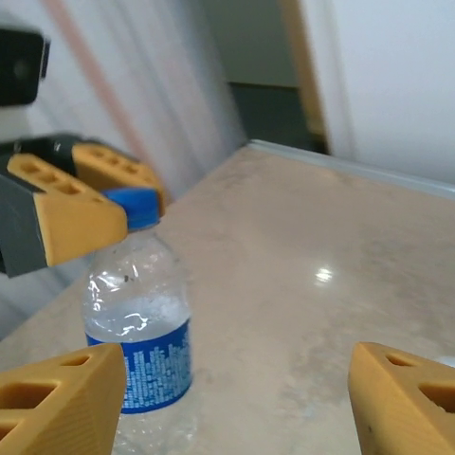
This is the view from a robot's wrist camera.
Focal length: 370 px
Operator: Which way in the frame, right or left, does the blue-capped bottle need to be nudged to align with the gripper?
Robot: right
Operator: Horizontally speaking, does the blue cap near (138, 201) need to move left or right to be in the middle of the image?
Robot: right
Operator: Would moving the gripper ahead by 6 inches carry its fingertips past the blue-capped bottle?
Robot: yes
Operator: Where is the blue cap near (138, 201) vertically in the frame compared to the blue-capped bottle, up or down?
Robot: up
